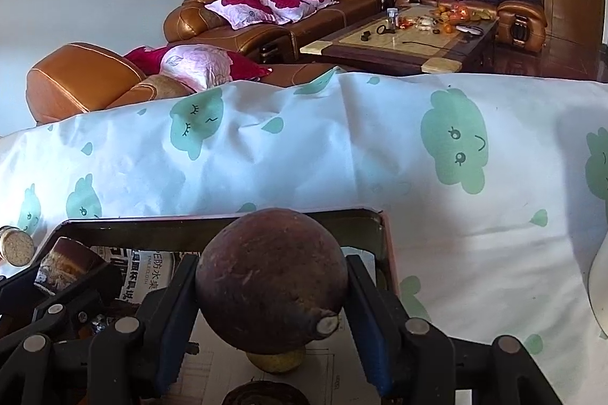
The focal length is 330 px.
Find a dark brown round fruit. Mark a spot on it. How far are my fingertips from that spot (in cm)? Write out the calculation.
Where the fingertips would meet: at (271, 268), depth ~ 12.9 cm
Dark brown round fruit: at (272, 276), depth ~ 8.9 cm
Forward = object depth - fingertip depth = 8.9 - 12.9 = -4.0 cm
Right of the fingertips ~ 0.0 cm
Down from the fingertips ~ -0.9 cm
Straight-line distance = sqrt(forward**2 + right**2 + down**2) = sqrt((-4.0)**2 + 0.0**2 + (-0.9)**2) = 4.1 cm
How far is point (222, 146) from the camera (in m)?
0.21
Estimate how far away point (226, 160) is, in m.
0.21
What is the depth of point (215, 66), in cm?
125.6
